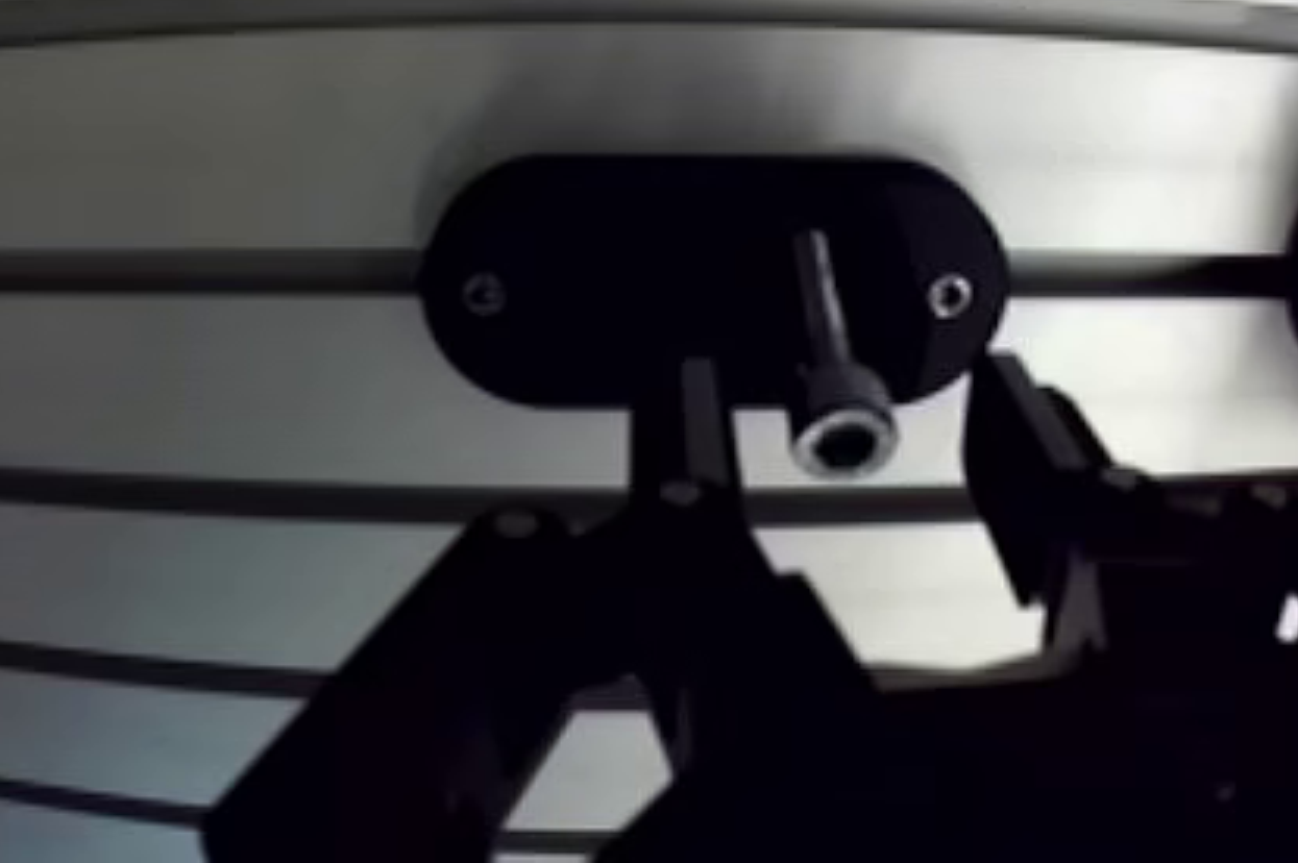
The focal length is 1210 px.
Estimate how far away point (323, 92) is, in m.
0.205
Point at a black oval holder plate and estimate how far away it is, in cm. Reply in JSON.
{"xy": [608, 264], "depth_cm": 20.7}
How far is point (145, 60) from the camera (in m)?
0.202
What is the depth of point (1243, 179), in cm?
21.1
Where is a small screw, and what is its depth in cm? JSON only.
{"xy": [483, 298], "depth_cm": 20.8}
